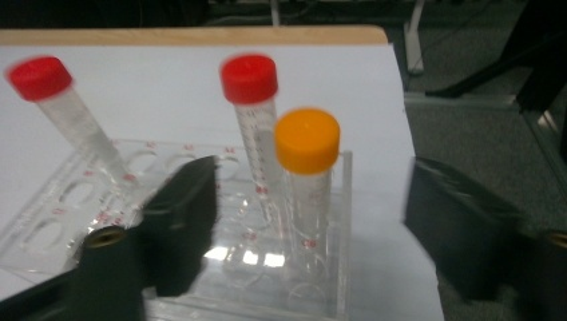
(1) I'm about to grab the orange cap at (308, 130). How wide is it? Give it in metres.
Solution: 0.019 m
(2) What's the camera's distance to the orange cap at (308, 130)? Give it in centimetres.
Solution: 9.1 cm
